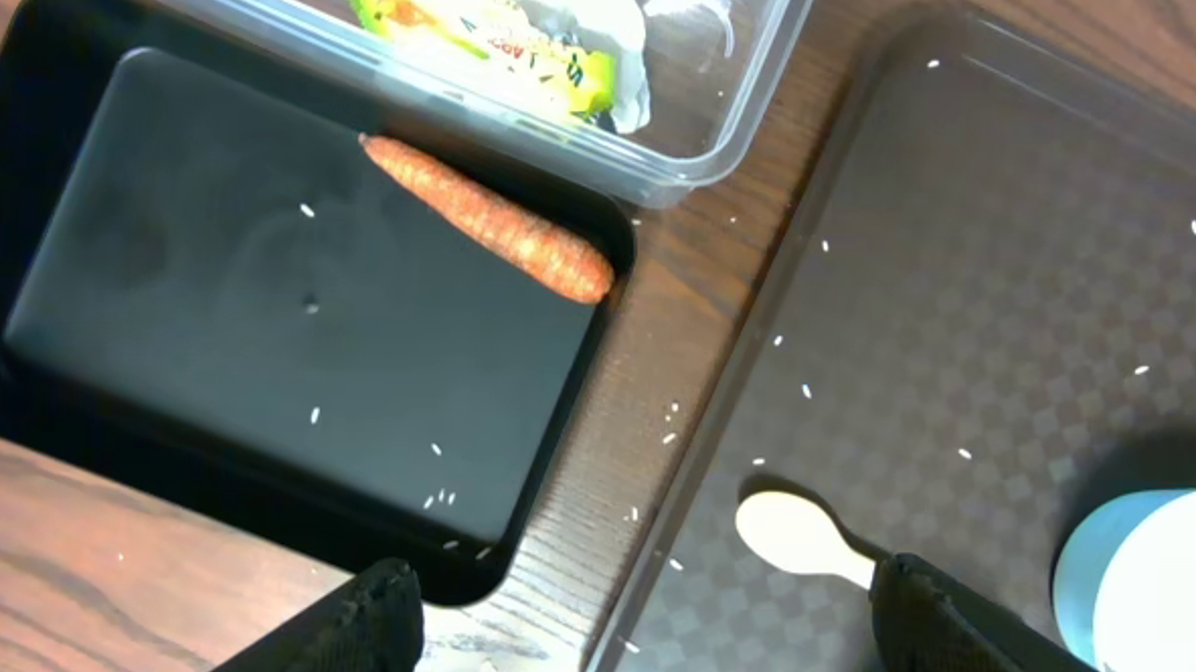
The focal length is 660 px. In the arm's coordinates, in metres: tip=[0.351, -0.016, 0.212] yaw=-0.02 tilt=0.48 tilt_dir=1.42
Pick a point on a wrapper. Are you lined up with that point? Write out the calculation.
Wrapper: at (476, 45)
Spot straight below the gripper: (607, 438)
Error right in the image ≈ -0.058 m
Error up in the image ≈ 0.167 m
Image right, in the arm's axes = (cos(yaw), sin(yaw)) = (cos(-0.02), sin(-0.02)) = (1.000, -0.020)
Image up, in the arm's axes = (-sin(yaw), cos(yaw)) = (0.020, 1.000)
Move = error right × image right + error up × image up = -0.058 × (1.000, -0.020) + 0.167 × (0.020, 1.000) = (-0.055, 0.168) m
Target = tip + move = (0.351, -0.016) + (-0.055, 0.168) = (0.296, 0.152) m
Length of the move = √((-0.055)² + 0.168²) = 0.177 m
Lined up (within 0.02 m)? 0.177 ≥ 0.02, so no
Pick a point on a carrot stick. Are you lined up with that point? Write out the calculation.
Carrot stick: at (486, 217)
Spot straight below the gripper: (607, 438)
Error right in the image ≈ -0.056 m
Error up in the image ≈ 0.100 m
Image right, in the arm's axes = (cos(yaw), sin(yaw)) = (cos(-0.02), sin(-0.02)) = (1.000, -0.020)
Image up, in the arm's axes = (-sin(yaw), cos(yaw)) = (0.020, 1.000)
Move = error right × image right + error up × image up = -0.056 × (1.000, -0.020) + 0.100 × (0.020, 1.000) = (-0.054, 0.101) m
Target = tip + move = (0.351, -0.016) + (-0.054, 0.101) = (0.297, 0.085) m
Length of the move = √((-0.054)² + 0.101²) = 0.115 m
Lined up (within 0.02 m)? 0.115 ≥ 0.02, so no
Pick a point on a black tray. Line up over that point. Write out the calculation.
Black tray: at (253, 339)
Spot straight below the gripper: (607, 438)
Error right in the image ≈ -0.167 m
Error up in the image ≈ 0.046 m
Image right, in the arm's axes = (cos(yaw), sin(yaw)) = (cos(-0.02), sin(-0.02)) = (1.000, -0.020)
Image up, in the arm's axes = (-sin(yaw), cos(yaw)) = (0.020, 1.000)
Move = error right × image right + error up × image up = -0.167 × (1.000, -0.020) + 0.046 × (0.020, 1.000) = (-0.166, 0.049) m
Target = tip + move = (0.351, -0.016) + (-0.166, 0.049) = (0.185, 0.033) m
Length of the move = √((-0.166)² + 0.049²) = 0.173 m
Lined up before the move (within 0.02 m)? 0.173 ≥ 0.02, so no
